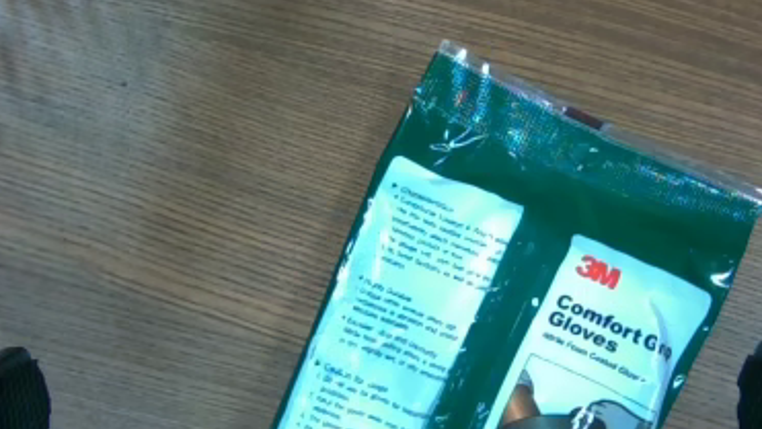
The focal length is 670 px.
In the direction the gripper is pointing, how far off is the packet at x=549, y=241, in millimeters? 132 mm ahead.
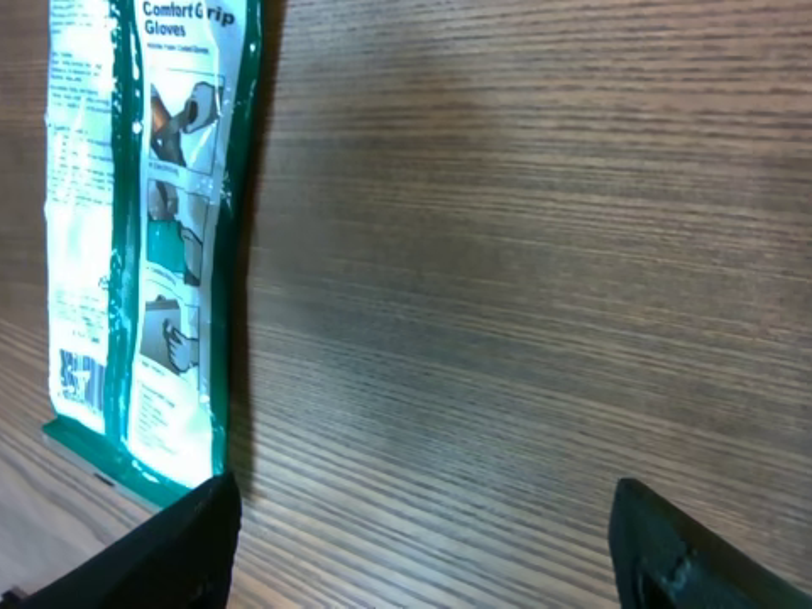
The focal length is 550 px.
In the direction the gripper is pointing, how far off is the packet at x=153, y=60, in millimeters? 179 mm ahead.
